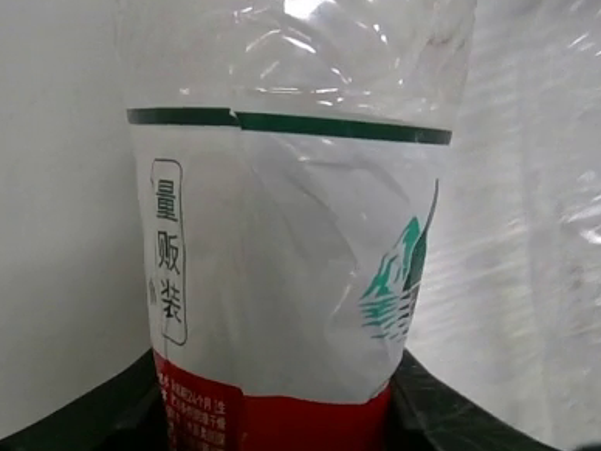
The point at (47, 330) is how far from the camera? 15.3 centimetres
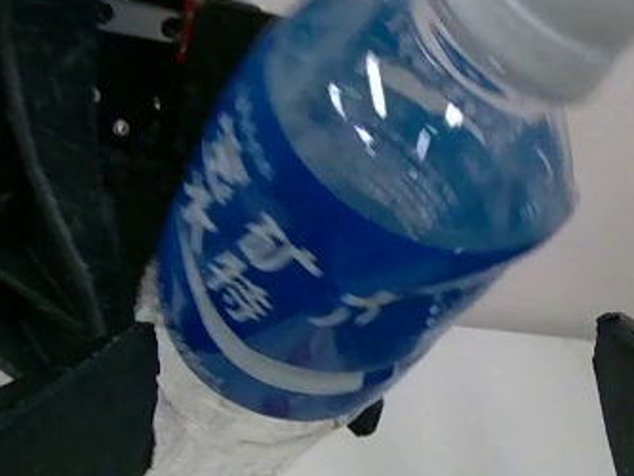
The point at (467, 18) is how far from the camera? 12.1 centimetres
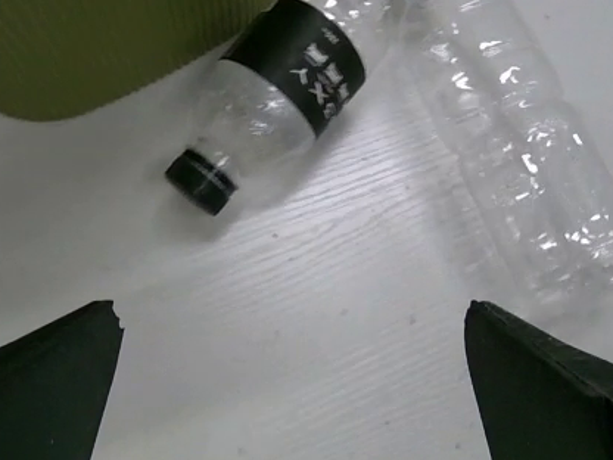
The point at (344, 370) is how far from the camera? 27.8 centimetres
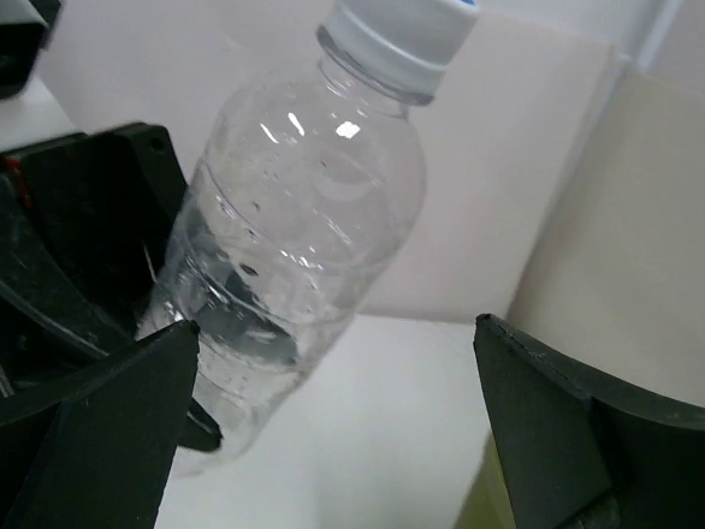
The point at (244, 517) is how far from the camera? 55.0 centimetres
